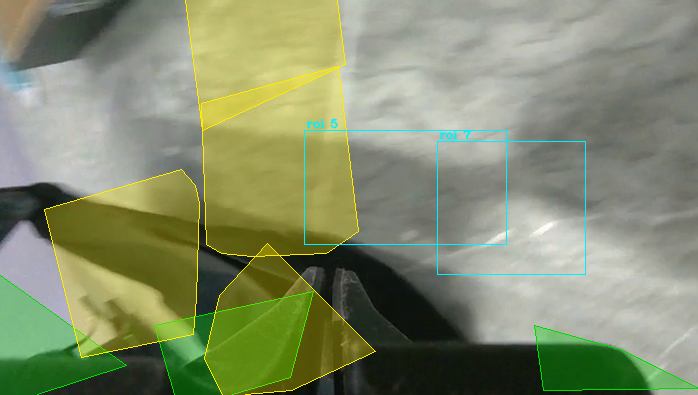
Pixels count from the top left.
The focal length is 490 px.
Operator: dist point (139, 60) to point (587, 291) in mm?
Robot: 286 mm
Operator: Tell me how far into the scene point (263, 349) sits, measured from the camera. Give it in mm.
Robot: 84 mm
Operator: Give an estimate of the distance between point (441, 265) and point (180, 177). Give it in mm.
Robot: 214 mm
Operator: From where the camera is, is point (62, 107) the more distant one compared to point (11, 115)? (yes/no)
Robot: No
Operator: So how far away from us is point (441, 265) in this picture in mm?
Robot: 189 mm
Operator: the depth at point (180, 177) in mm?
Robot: 334 mm
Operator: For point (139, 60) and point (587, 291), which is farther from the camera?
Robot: Point (139, 60)
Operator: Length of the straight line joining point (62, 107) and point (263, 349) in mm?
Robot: 482 mm
